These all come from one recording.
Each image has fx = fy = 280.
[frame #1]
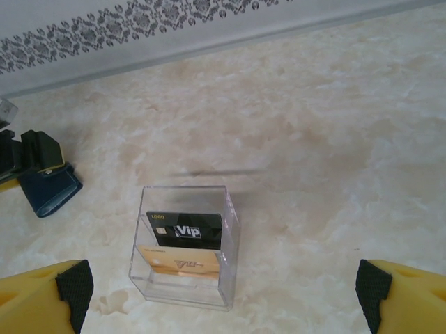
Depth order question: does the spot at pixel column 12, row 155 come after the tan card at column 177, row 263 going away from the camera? yes
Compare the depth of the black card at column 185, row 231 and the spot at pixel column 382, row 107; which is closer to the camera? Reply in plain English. In the comparison between the black card at column 185, row 231 and the spot at pixel column 382, row 107, the closer to the camera is the black card at column 185, row 231.
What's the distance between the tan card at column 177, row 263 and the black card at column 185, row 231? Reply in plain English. The real-world distance between the tan card at column 177, row 263 and the black card at column 185, row 231 is approximately 4 centimeters.
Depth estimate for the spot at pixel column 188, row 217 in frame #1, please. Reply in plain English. The spot at pixel column 188, row 217 in frame #1 sits 29 centimeters from the camera.
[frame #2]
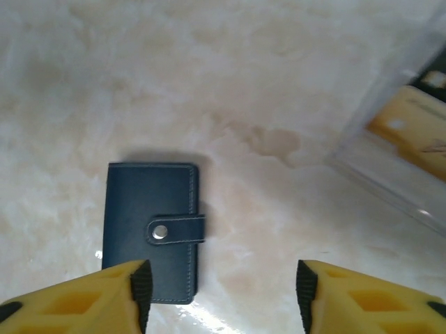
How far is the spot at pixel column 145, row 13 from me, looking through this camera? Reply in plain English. Looking through the camera, the spot at pixel column 145, row 13 is about 25 centimeters away.
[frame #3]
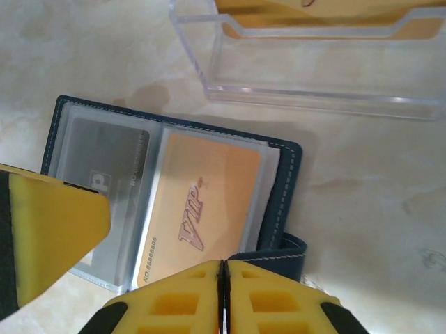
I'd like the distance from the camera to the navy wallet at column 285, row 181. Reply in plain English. The camera's distance to the navy wallet at column 285, row 181 comes out to 12 centimeters.
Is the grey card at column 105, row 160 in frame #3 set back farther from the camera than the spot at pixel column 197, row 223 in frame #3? yes
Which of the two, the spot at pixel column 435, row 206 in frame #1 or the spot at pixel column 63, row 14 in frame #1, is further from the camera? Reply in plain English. For the spot at pixel column 435, row 206 in frame #1 versus the spot at pixel column 63, row 14 in frame #1, the deeper object is the spot at pixel column 63, row 14 in frame #1.
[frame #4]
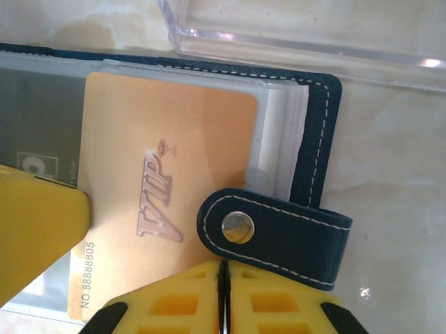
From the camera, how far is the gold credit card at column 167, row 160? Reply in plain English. The range from the camera to the gold credit card at column 167, row 160 is 9 centimeters.
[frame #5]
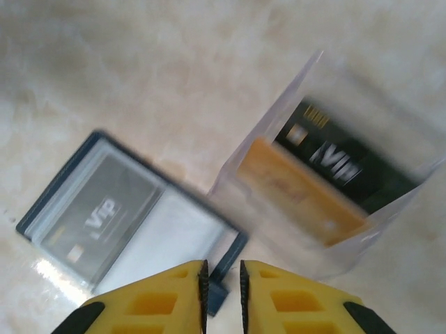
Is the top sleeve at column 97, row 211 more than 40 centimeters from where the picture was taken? no
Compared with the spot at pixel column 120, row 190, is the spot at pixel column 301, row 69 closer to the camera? no
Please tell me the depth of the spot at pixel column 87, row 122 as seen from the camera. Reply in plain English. The distance from the camera to the spot at pixel column 87, row 122 is 24 centimeters.
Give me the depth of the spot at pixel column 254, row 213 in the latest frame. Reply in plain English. The distance between the lens and the spot at pixel column 254, row 213 in the latest frame is 22 centimeters.
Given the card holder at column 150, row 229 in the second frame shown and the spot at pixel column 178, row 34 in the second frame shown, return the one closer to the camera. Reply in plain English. Between the card holder at column 150, row 229 in the second frame shown and the spot at pixel column 178, row 34 in the second frame shown, the one that comes first in depth is the card holder at column 150, row 229 in the second frame shown.
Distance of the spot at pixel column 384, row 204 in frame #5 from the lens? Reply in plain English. Looking through the camera, the spot at pixel column 384, row 204 in frame #5 is about 18 centimeters away.
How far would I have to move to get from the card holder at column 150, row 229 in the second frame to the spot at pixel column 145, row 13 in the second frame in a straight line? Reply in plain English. Between the card holder at column 150, row 229 in the second frame and the spot at pixel column 145, row 13 in the second frame, the distance is 20 centimeters.
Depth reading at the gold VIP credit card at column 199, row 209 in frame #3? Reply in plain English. The camera depth at the gold VIP credit card at column 199, row 209 in frame #3 is 13 centimeters.
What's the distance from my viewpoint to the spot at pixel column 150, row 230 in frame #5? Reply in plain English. From the lens, the spot at pixel column 150, row 230 in frame #5 is about 21 centimeters away.
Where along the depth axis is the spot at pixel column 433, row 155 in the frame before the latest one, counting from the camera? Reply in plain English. The depth of the spot at pixel column 433, row 155 in the frame before the latest one is 8 centimeters.
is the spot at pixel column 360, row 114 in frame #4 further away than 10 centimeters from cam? no
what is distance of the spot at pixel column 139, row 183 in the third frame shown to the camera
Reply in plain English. The camera's distance to the spot at pixel column 139, row 183 in the third frame shown comes out to 14 centimeters.
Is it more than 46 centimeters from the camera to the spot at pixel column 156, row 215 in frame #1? no
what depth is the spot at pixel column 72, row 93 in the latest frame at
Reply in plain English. From the lens, the spot at pixel column 72, row 93 in the latest frame is about 25 centimeters away.
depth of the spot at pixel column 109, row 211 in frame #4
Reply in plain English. The camera sees the spot at pixel column 109, row 211 in frame #4 at a depth of 9 centimeters.
